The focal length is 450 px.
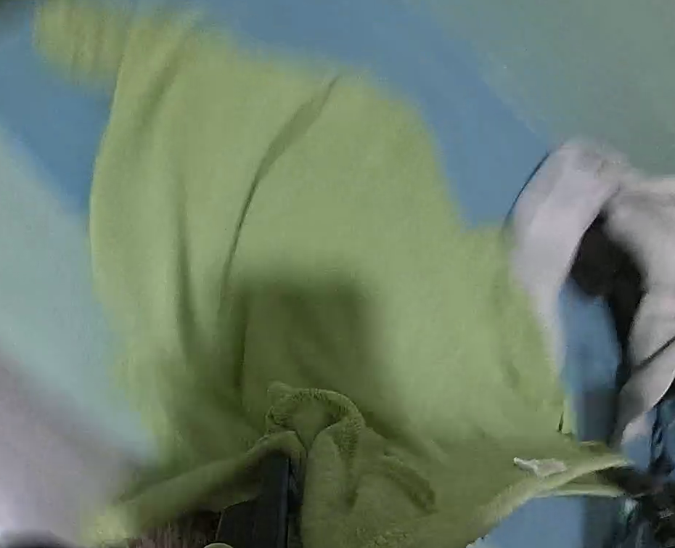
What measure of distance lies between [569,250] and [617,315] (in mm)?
130

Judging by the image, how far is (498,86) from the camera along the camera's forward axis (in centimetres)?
51.8

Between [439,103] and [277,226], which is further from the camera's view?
[439,103]

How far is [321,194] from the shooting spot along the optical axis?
29.3cm

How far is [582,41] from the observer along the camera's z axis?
0.468 meters

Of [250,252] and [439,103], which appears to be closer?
[250,252]

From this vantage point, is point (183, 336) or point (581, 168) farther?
point (581, 168)

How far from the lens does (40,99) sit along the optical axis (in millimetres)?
238

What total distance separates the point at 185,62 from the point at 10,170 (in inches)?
5.71

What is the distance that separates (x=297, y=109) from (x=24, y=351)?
23.7 centimetres

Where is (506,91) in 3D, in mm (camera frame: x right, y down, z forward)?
(221, -243, 523)

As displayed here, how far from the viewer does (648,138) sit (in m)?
0.499

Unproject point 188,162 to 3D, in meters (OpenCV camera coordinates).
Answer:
(-0.090, -0.071, 0.261)

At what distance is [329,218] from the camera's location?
0.289 metres

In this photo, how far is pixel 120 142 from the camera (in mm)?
251

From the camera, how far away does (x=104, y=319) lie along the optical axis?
217mm

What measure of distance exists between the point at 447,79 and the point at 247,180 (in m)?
0.304
